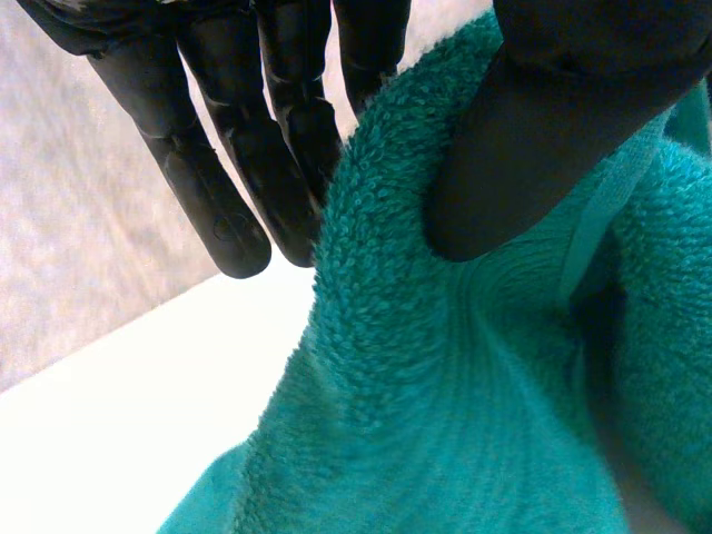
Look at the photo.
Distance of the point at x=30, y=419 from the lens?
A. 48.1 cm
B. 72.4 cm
A. 48.1 cm
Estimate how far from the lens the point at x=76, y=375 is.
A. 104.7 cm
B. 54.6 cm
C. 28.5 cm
B. 54.6 cm
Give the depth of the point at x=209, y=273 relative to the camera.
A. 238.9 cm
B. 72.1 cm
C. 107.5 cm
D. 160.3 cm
B. 72.1 cm
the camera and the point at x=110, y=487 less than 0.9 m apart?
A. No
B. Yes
B. Yes
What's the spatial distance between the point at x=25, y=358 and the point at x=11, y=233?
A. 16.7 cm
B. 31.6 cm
A. 16.7 cm
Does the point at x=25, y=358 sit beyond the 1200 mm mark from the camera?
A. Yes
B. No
B. No
